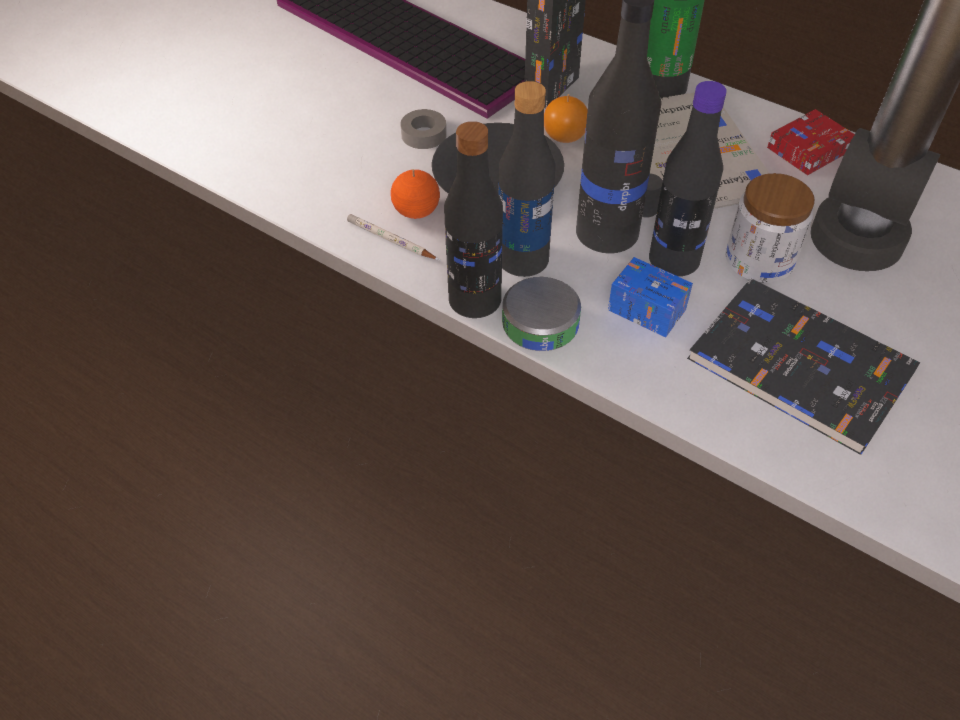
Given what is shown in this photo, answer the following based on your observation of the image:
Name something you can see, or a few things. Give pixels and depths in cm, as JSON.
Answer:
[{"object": "jar", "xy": [770, 227], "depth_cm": 99.7}, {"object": "pen", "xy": [390, 236], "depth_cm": 110.3}]

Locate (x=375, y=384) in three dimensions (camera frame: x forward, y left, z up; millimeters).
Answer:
(1743, 196, -46)

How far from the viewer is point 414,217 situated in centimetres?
111.6

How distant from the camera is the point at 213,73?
1.331 metres

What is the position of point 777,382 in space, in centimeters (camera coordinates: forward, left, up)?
(95.4, -30.6, -2.3)

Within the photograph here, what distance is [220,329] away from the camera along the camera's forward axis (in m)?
1.832

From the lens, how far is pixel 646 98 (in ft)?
3.097

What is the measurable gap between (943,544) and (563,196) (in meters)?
0.580

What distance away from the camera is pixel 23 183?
2113 mm

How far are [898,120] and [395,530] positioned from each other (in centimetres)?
98.0

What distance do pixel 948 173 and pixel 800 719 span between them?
789 mm

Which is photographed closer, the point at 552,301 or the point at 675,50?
the point at 552,301

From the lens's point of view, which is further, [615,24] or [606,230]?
[615,24]

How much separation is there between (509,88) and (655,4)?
220 millimetres

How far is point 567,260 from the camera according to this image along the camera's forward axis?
108.8 centimetres

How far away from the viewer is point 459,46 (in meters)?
1.339

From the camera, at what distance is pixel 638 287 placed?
3.280ft

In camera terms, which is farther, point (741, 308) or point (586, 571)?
point (586, 571)
